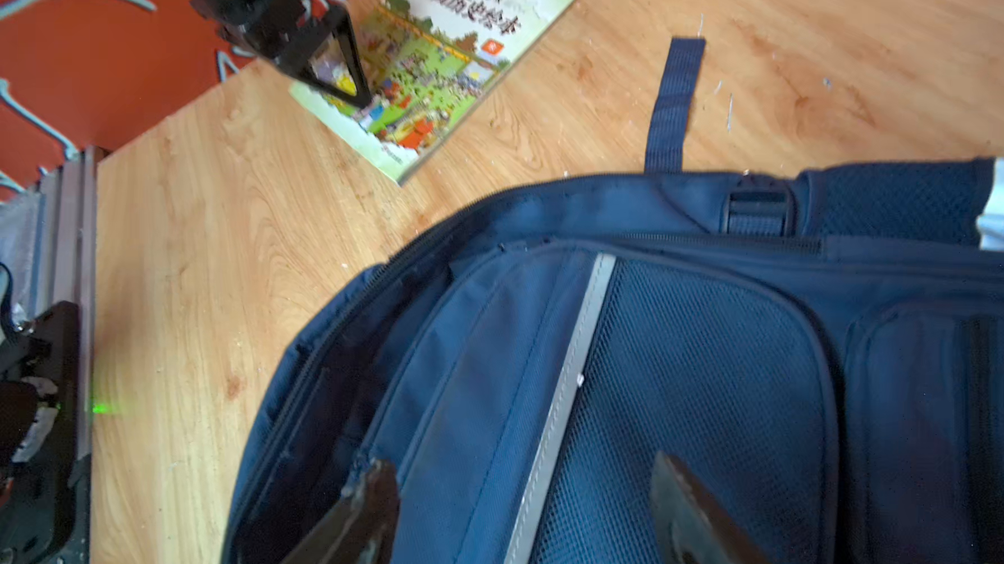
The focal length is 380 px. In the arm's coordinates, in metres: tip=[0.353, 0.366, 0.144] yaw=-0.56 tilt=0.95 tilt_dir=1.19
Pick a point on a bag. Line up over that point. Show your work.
Bag: pixel (817, 334)
Going straight down, the gripper lands at: (565, 470)
Gap right in the image ≈ 0.113 m
Gap up in the image ≈ 0.050 m
Image right, in the arm's axes = (cos(yaw), sin(yaw)) = (cos(-0.56), sin(-0.56)) = (0.847, -0.531)
Image up, in the arm's axes = (-sin(yaw), cos(yaw)) = (0.531, 0.847)
Move = gap right · image right + gap up · image up = 0.113 · (0.847, -0.531) + 0.050 · (0.531, 0.847) = (0.122, -0.018) m
Target = tip + move = (0.353, 0.366) + (0.122, -0.018) = (0.475, 0.348) m
Distance to move = √(0.122² + (-0.018)²) = 0.123 m
Lined up already (within 0.02 m)? 0.123 ≥ 0.02, so no
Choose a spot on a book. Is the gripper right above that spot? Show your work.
Book: pixel (458, 21)
Going straight down, the gripper lands at: (565, 470)
Gap right in the image ≈ -0.093 m
Gap up in the image ≈ 0.371 m
Image right, in the arm's axes = (cos(yaw), sin(yaw)) = (cos(-0.56), sin(-0.56)) = (0.847, -0.531)
Image up, in the arm's axes = (-sin(yaw), cos(yaw)) = (0.531, 0.847)
Move = gap right · image right + gap up · image up = -0.093 · (0.847, -0.531) + 0.371 · (0.531, 0.847) = (0.118, 0.364) m
Target = tip + move = (0.353, 0.366) + (0.118, 0.364) = (0.471, 0.730) m
Distance to move = √(0.118² + 0.364²) = 0.383 m
Lined up (within 0.02 m)? 0.383 ≥ 0.02, so no
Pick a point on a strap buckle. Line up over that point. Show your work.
Strap buckle: pixel (758, 208)
Going straight down, the gripper lands at: (565, 470)
Gap right in the image ≈ 0.107 m
Gap up in the image ≈ 0.115 m
Image right, in the arm's axes = (cos(yaw), sin(yaw)) = (cos(-0.56), sin(-0.56)) = (0.847, -0.531)
Image up, in the arm's axes = (-sin(yaw), cos(yaw)) = (0.531, 0.847)
Move = gap right · image right + gap up · image up = 0.107 · (0.847, -0.531) + 0.115 · (0.531, 0.847) = (0.152, 0.041) m
Target = tip + move = (0.353, 0.366) + (0.152, 0.041) = (0.505, 0.407) m
Distance to move = √(0.152² + 0.041²) = 0.157 m
Lined up already (within 0.02 m)? 0.157 ≥ 0.02, so no
